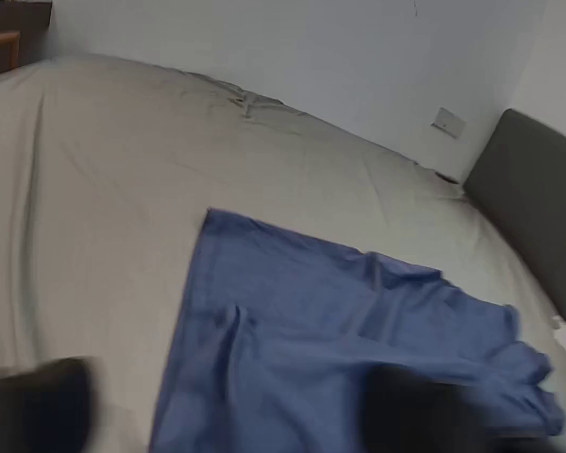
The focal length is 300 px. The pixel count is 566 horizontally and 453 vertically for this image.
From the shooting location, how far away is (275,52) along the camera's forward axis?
114.9cm

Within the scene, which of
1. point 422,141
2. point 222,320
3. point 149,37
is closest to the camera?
point 222,320

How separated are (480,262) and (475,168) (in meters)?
0.86

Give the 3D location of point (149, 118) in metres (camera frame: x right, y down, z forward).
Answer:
(-0.310, -0.260, 0.644)

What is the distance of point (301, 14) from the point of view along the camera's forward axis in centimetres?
105.8

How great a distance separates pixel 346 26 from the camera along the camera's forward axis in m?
1.09

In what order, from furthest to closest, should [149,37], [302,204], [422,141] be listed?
[422,141] > [149,37] > [302,204]

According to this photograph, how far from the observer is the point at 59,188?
1.122 ft

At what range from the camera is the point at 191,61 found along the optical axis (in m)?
1.16

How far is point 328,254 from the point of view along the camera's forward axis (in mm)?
469

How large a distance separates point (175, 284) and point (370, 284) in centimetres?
27.8

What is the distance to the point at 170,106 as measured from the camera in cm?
75.7

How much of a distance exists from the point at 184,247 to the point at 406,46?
4.251 ft

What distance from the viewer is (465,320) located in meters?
0.48

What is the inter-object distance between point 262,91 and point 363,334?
115.3 cm

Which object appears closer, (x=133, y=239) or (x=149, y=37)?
(x=133, y=239)

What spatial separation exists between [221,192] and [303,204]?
161mm

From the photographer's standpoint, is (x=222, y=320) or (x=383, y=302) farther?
(x=383, y=302)

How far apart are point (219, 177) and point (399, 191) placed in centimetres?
59.8

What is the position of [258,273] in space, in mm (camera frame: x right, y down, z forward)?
(-29, 59, 378)

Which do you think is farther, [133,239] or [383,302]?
[383,302]

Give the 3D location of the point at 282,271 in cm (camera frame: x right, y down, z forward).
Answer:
(0.0, 5.9, 39.8)

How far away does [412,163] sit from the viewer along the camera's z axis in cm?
133.8
